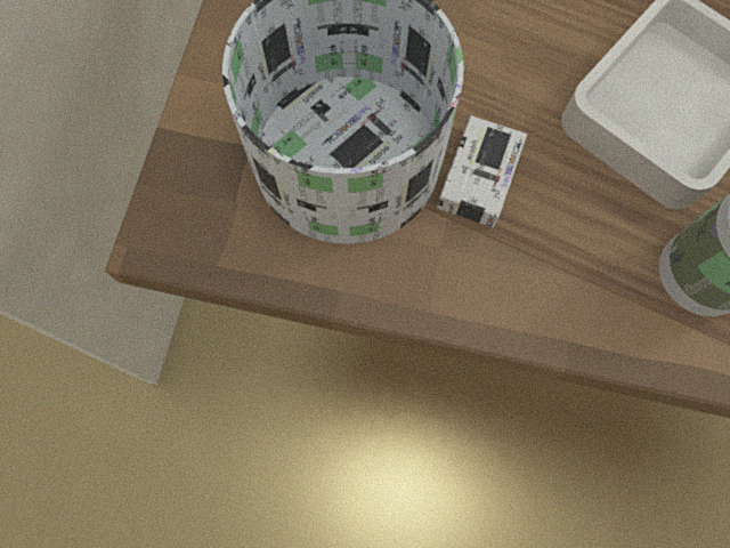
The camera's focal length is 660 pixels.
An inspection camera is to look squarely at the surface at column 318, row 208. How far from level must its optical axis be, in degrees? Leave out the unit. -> 0
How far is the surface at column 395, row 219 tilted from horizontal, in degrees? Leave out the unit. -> 89
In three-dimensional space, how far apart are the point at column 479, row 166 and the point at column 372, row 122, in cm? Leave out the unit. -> 7.8
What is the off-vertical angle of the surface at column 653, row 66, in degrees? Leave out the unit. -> 90
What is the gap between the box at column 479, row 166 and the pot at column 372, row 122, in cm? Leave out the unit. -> 0.6
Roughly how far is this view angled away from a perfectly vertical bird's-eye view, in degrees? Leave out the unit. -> 18
